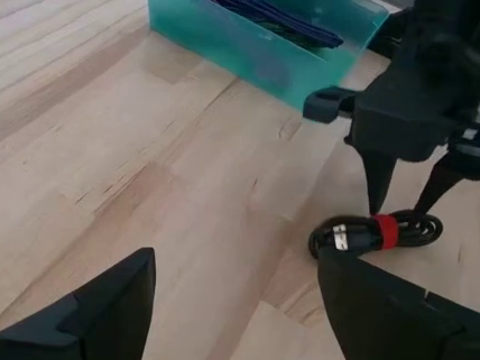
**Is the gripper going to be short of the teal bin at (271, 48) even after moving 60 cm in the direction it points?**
No.

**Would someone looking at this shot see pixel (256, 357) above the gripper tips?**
No.

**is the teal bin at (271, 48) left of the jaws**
No.

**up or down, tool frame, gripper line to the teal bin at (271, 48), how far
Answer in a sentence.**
Measured in the wrist cam image, the teal bin at (271, 48)'s vertical distance from the end effector's aim line is 7.8 cm up.

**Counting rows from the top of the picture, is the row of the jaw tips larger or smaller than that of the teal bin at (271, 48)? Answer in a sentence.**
The row number is larger for the jaw tips.

